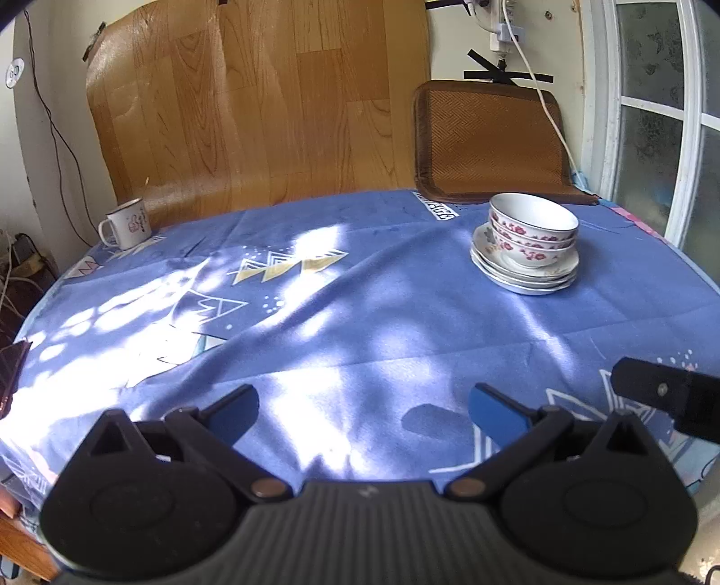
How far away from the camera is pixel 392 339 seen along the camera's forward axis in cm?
26.7

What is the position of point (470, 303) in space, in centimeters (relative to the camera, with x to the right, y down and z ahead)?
(9.3, -0.4, 29.9)

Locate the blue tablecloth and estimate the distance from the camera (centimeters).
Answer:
(360,315), 29.4 centimeters

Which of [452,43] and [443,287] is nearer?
[443,287]

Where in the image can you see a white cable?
(539, 91)

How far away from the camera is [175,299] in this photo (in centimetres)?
34.6

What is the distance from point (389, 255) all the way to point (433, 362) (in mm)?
158

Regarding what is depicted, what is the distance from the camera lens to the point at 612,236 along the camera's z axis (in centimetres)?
40.3

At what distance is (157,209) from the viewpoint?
63.8cm

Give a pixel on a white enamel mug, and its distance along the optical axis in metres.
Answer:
[126,223], 0.520 metres

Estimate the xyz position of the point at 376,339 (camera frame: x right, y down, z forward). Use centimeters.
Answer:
(0.6, 2.5, 27.0)

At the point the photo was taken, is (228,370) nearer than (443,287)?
Yes

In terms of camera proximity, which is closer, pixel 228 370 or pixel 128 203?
pixel 228 370

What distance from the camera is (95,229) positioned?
635 millimetres

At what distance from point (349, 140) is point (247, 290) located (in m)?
0.449

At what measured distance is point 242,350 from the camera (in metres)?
0.262

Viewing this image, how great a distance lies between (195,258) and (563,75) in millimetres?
874

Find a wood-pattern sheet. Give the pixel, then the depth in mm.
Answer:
[257, 104], 565 mm

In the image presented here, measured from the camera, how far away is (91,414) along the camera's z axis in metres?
0.212

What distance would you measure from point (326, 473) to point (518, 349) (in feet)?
0.568

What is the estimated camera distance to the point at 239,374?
248 millimetres
